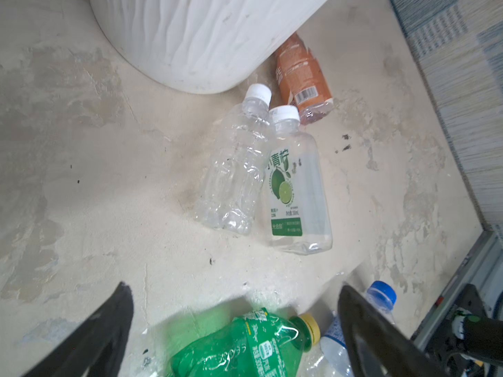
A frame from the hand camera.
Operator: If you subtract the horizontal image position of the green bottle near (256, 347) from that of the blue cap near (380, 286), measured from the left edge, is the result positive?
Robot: Yes
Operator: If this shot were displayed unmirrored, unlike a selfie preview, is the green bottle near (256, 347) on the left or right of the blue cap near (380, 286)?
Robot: Left
